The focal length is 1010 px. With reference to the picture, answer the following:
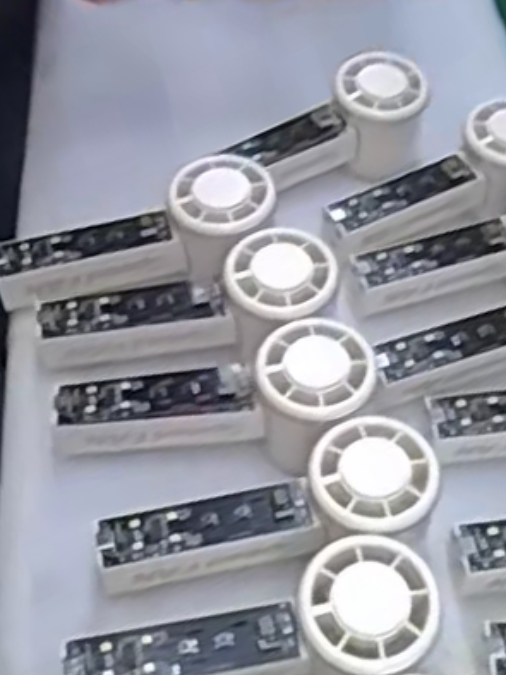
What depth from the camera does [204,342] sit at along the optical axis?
1.732 ft

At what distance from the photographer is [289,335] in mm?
486

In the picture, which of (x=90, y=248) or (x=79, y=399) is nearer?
(x=79, y=399)

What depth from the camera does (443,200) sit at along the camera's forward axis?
587 mm

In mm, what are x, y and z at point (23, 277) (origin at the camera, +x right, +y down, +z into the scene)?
(-119, -31, 534)

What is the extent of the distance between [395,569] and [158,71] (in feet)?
1.298

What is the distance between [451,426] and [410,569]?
101 millimetres

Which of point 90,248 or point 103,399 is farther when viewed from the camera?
point 90,248

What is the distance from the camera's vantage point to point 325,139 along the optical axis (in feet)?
1.971

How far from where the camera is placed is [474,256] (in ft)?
1.827

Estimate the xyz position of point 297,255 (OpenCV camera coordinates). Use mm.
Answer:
(23, -42, 512)

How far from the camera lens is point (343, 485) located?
44.0 centimetres

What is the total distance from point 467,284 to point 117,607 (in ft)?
0.857

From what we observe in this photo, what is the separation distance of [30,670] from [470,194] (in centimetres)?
35.0

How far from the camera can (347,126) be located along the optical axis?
60.2 cm

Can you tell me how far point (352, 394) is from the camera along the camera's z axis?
0.463m

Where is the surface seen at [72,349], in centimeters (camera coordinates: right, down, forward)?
(-8.9, 0.6, 51.3)

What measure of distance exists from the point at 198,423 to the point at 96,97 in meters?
0.295

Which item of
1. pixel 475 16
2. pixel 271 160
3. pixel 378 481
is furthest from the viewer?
pixel 475 16

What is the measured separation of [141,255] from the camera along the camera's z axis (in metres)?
0.541

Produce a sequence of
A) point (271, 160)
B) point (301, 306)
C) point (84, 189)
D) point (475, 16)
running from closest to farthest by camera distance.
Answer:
point (301, 306)
point (271, 160)
point (84, 189)
point (475, 16)

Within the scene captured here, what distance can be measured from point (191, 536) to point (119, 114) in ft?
1.126
